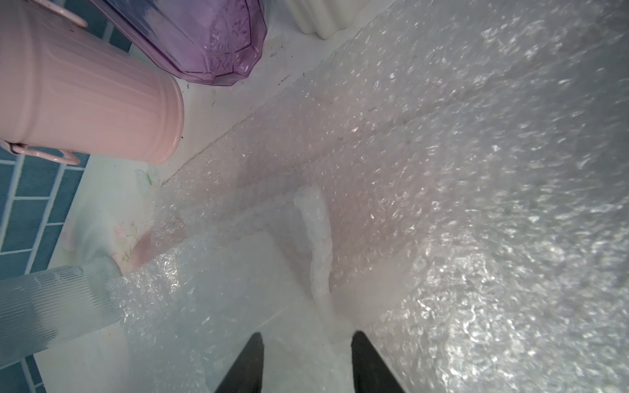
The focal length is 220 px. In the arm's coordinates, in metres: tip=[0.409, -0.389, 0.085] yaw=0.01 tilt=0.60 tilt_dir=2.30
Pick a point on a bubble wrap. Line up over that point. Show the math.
Bubble wrap: pixel (442, 170)
Where the gripper would land: (346, 281)
Offset right in the image ≈ 0.057 m
Offset up in the image ≈ 0.068 m
Image right, in the arm's axes = (cos(yaw), sin(yaw)) = (cos(0.01), sin(0.01)) = (1.000, 0.010)
Image up, in the arm's axes = (-sin(yaw), cos(yaw)) = (-0.010, 1.000)
Move = offset right × image right + offset up × image up = 0.057 × (1.000, 0.010) + 0.068 × (-0.010, 1.000) = (0.056, 0.069) m
New position = tip + move = (0.409, -0.389) + (0.056, 0.069) = (0.465, -0.320) m
Length of the move = √(0.056² + 0.069²) = 0.089 m
Lined up before the move (within 0.02 m)? 0.089 ≥ 0.02, so no
